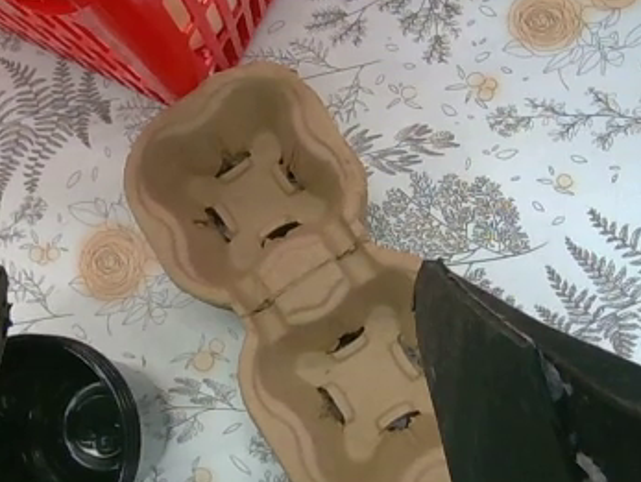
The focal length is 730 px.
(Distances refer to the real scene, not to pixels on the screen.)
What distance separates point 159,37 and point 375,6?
18.3 cm

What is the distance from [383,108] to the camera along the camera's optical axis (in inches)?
16.29

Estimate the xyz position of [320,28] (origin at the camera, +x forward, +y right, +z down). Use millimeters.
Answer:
(424, 0, -125)

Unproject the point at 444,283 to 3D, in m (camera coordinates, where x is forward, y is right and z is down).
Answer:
(0.139, 0.022, 0.008)

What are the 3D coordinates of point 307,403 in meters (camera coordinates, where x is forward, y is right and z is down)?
(0.340, -0.007, 0.074)

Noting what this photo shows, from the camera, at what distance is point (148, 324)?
403mm

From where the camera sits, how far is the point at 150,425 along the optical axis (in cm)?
39.4

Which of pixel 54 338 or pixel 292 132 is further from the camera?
pixel 292 132

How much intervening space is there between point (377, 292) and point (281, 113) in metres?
0.10

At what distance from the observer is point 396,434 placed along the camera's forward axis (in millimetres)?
350

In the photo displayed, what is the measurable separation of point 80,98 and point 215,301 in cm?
18.0

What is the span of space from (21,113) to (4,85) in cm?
2.3

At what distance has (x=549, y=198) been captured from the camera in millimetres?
400

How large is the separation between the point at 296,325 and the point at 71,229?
16.5 centimetres

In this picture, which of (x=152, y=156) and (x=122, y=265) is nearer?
(x=152, y=156)

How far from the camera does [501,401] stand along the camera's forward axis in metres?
0.11

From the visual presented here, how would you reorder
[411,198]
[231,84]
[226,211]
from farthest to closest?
[411,198]
[226,211]
[231,84]

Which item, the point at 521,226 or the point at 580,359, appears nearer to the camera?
the point at 580,359

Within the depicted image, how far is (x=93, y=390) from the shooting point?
0.35 metres

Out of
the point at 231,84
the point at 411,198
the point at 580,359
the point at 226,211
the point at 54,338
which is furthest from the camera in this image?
the point at 411,198

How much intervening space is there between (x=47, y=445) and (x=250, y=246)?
0.14 metres

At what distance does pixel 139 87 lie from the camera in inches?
15.00

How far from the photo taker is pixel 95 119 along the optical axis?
0.43 m
